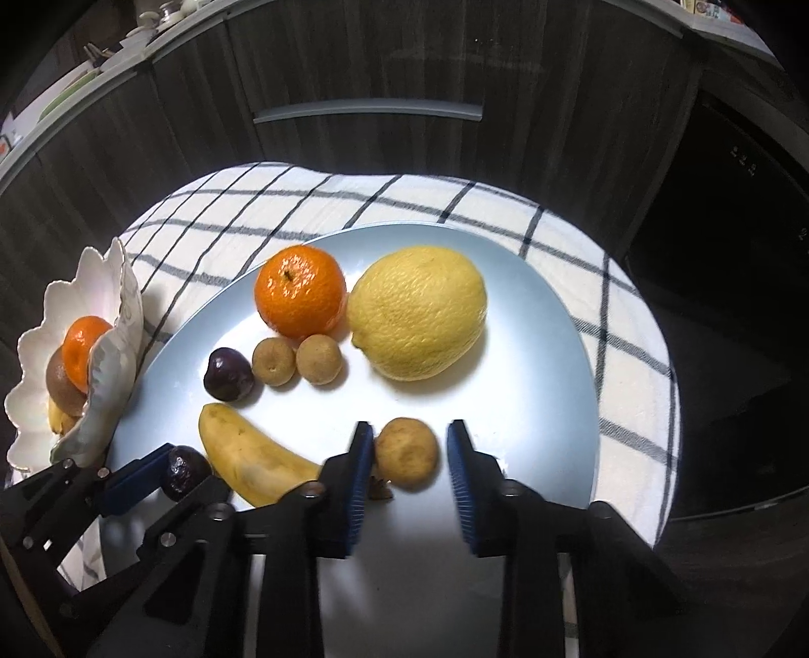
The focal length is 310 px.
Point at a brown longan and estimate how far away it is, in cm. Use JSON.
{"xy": [405, 451], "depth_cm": 11.0}
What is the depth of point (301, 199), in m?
0.236
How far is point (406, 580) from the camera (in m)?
0.104
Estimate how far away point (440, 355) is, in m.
0.119
